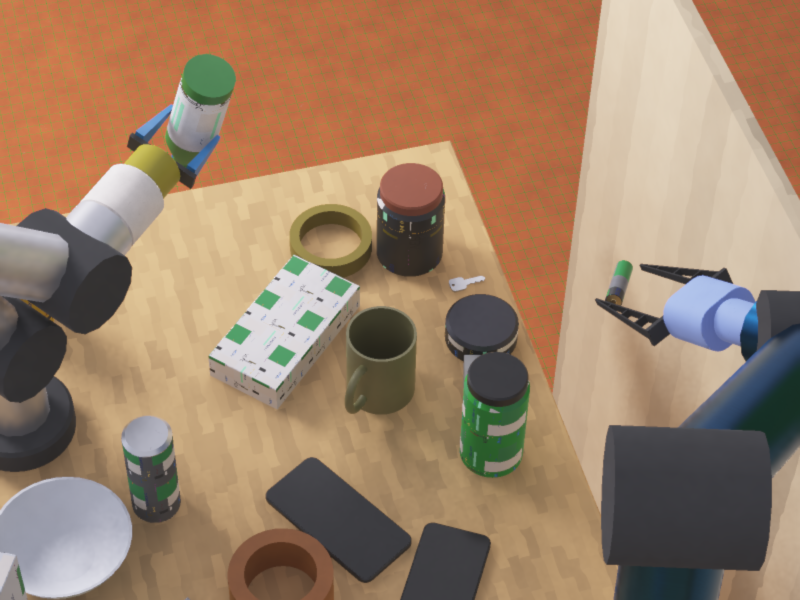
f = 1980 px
Measured from the camera, is the battery at [619, 282] farther than the key at [463, 283]?
Nope.

How far apart, point to point, are the point at [73, 574] and the key at [463, 283]? A rough figure will do.
About 2 feet.

If I'm looking through this camera, how far away is the bowl at [65, 535]? A rough figure will do.
About 7 feet.

Is the point at [737, 305] nearer the camera than the point at [136, 283] is?
Yep.

